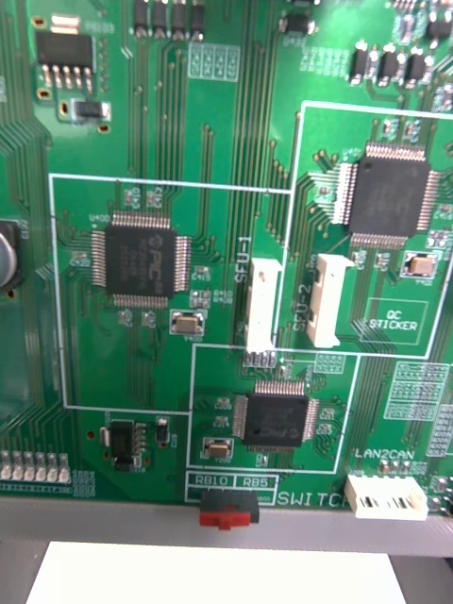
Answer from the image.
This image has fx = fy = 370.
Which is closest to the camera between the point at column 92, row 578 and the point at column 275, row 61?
point at column 275, row 61
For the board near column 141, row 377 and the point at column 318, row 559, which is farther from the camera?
point at column 318, row 559
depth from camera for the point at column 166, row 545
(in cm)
7.0
